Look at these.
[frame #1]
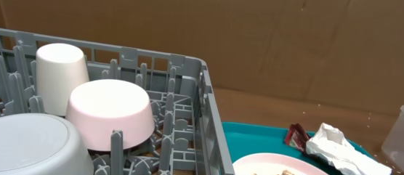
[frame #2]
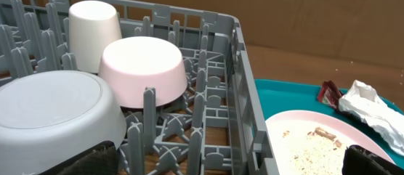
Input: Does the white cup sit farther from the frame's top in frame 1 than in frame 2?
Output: Yes
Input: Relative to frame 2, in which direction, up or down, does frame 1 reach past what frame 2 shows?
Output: Up
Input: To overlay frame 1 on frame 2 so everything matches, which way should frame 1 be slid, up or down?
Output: Up
